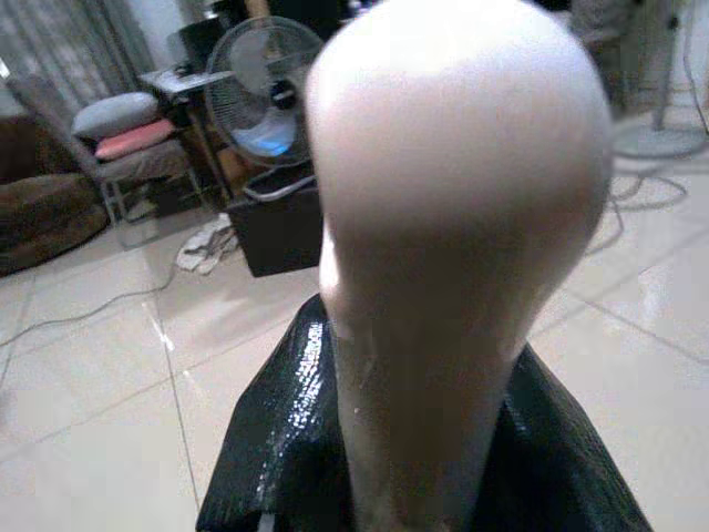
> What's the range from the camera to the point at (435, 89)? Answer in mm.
47 millimeters
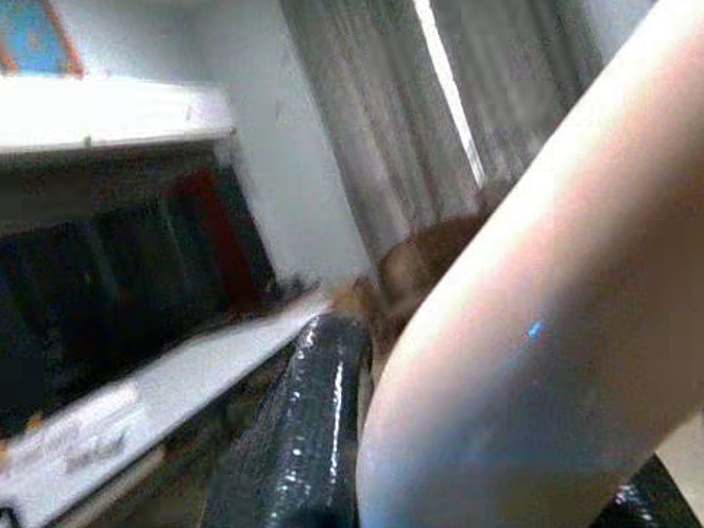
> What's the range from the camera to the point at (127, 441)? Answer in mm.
1322 millimeters
